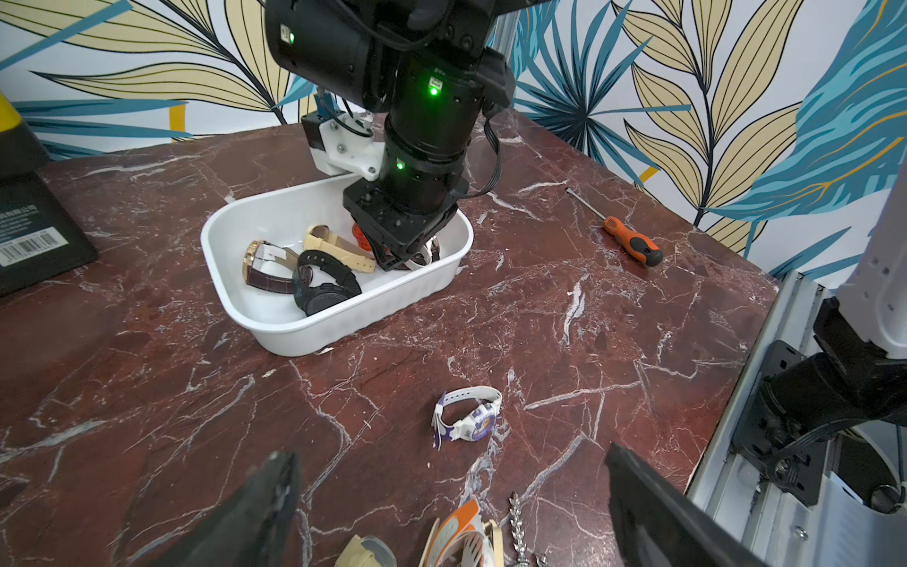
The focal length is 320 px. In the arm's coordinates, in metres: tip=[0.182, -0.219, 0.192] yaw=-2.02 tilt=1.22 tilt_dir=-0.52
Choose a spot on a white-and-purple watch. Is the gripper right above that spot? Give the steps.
White-and-purple watch: pixel (471, 415)
Where the gripper would land: (399, 540)
Offset right in the picture ~ 0.048 m
Offset up in the picture ~ 0.075 m
Picture right, in the arm's axes = (cos(yaw), sin(yaw)) = (cos(-2.02), sin(-2.02)) = (-0.434, -0.901)
Picture up, in the arm's axes = (-sin(yaw), cos(yaw)) = (0.901, -0.434)
Move = offset right * picture right + offset up * picture up = 0.048 * (-0.434, -0.901) + 0.075 * (0.901, -0.434) = (0.047, -0.076) m
New position = tip + move = (0.182, -0.219) + (0.047, -0.076) = (0.229, -0.295) m
Length of the move = sqrt(0.047**2 + (-0.076)**2) = 0.089 m
Lined up (within 0.02 m)? 0.089 >= 0.02, so no
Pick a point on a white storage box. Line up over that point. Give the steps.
White storage box: pixel (382, 310)
Where the gripper would land: (399, 540)
Offset right in the picture ~ -0.037 m
Offset up in the picture ~ 0.167 m
Picture right, in the arm's axes = (cos(yaw), sin(yaw)) = (cos(-2.02), sin(-2.02)) = (-0.434, -0.901)
Picture up, in the arm's axes = (-sin(yaw), cos(yaw)) = (0.901, -0.434)
Move = offset right * picture right + offset up * picture up = -0.037 * (-0.434, -0.901) + 0.167 * (0.901, -0.434) = (0.167, -0.039) m
New position = tip + move = (0.182, -0.219) + (0.167, -0.039) = (0.349, -0.258) m
Length of the move = sqrt(0.167**2 + (-0.039)**2) = 0.171 m
Already lined up (within 0.02 m)? 0.171 >= 0.02, so no
